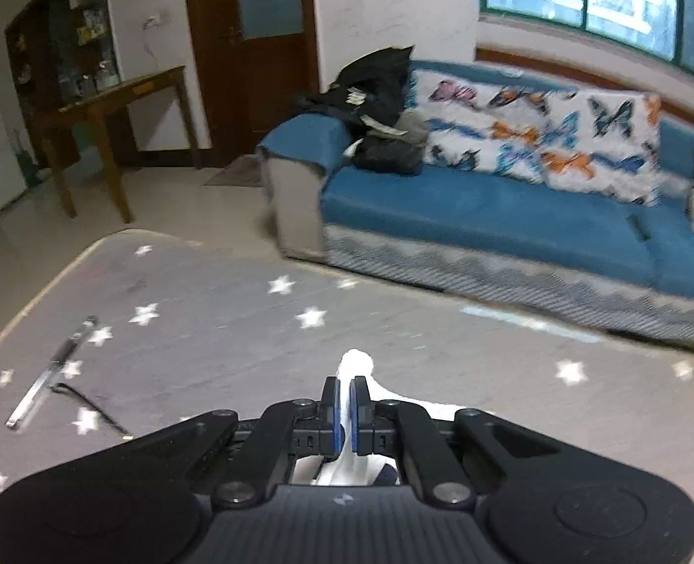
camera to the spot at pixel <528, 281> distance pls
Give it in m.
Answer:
1.009
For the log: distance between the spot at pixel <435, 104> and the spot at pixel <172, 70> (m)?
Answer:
1.636
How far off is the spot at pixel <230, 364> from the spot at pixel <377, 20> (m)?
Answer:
1.770
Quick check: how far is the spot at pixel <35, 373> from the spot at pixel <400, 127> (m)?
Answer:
1.223
